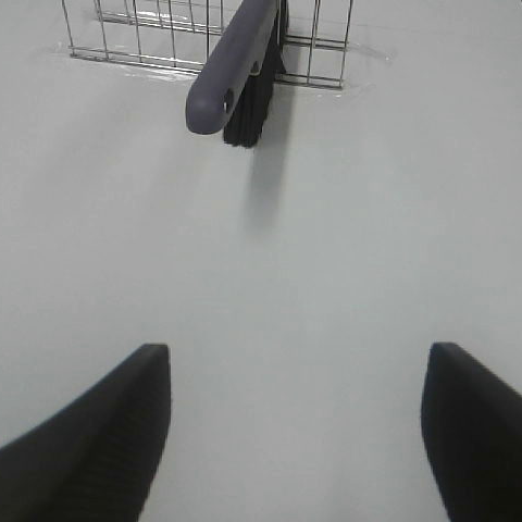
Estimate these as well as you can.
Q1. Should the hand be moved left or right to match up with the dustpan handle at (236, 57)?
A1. left

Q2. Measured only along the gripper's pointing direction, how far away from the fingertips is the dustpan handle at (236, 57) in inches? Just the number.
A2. 12.2

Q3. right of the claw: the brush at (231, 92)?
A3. no

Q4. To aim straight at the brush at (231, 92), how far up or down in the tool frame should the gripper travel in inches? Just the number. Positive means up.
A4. 1.4

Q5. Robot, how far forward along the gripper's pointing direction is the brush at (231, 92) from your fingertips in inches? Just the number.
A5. 11.0

